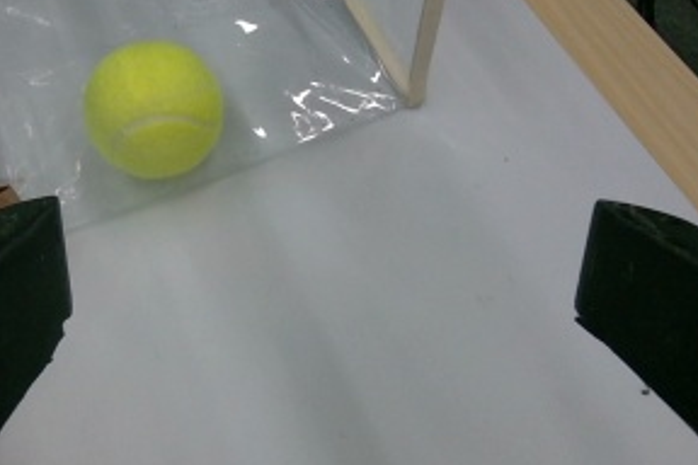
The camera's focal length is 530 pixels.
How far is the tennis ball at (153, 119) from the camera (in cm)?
24.6
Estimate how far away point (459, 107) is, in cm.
31.4
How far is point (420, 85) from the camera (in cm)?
30.0
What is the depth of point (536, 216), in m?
0.285
